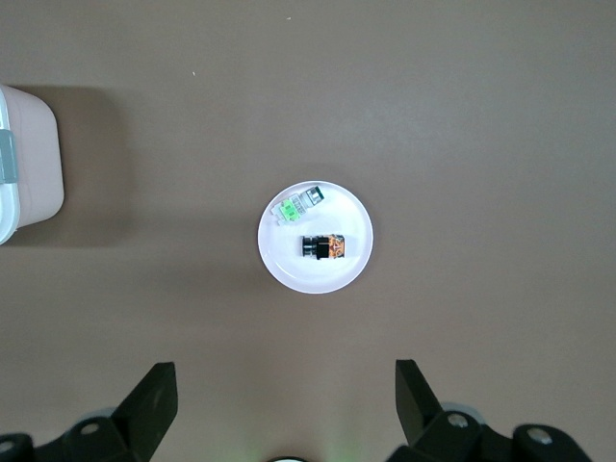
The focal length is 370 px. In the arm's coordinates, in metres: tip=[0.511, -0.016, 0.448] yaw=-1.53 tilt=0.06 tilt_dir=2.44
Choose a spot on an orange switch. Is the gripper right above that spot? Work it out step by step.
Orange switch: at (324, 248)
Spot straight below the gripper: (312, 223)
Gap right in the picture: about 0.020 m
Gap up in the picture: about -0.036 m
Picture right, in the arm's axes = (cos(yaw), sin(yaw)) = (cos(-1.53), sin(-1.53)) = (0.041, -0.999)
Picture up, in the arm's axes = (-sin(yaw), cos(yaw)) = (0.999, 0.041)
Move = gap right * picture right + gap up * picture up = 0.020 * (0.041, -0.999) + (-0.036) * (0.999, 0.041) = (-0.035, -0.021) m
New position = tip + move = (0.511, -0.016) + (-0.035, -0.021) = (0.476, -0.037) m
Distance to move = sqrt((-0.035)^2 + (-0.021)^2) = 0.041 m
Lined up (within 0.02 m)? 0.041 >= 0.02, so no
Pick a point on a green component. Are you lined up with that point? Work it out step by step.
Green component: at (295, 205)
Spot straight below the gripper: (312, 223)
Gap right in the picture: about -0.025 m
Gap up in the picture: about 0.033 m
Picture right, in the arm's axes = (cos(yaw), sin(yaw)) = (cos(-1.53), sin(-1.53)) = (0.041, -0.999)
Picture up, in the arm's axes = (-sin(yaw), cos(yaw)) = (0.999, 0.041)
Move = gap right * picture right + gap up * picture up = -0.025 * (0.041, -0.999) + 0.033 * (0.999, 0.041) = (0.032, 0.026) m
New position = tip + move = (0.511, -0.016) + (0.032, 0.026) = (0.543, 0.010) m
Distance to move = sqrt(0.032^2 + 0.026^2) = 0.041 m
Lined up (within 0.02 m)? 0.041 >= 0.02, so no
